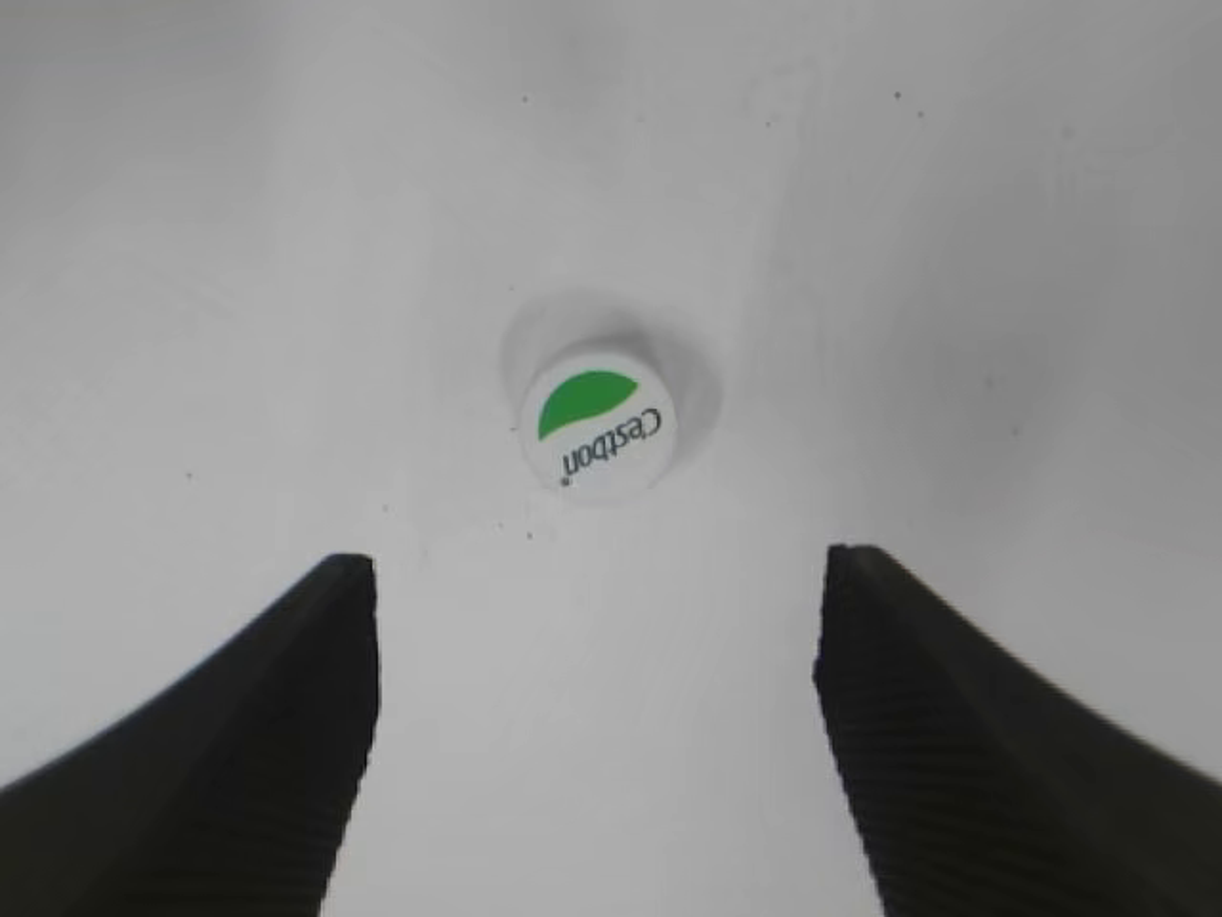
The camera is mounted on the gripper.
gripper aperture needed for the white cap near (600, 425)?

Around 29 millimeters.

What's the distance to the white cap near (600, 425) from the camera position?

Around 172 millimeters.

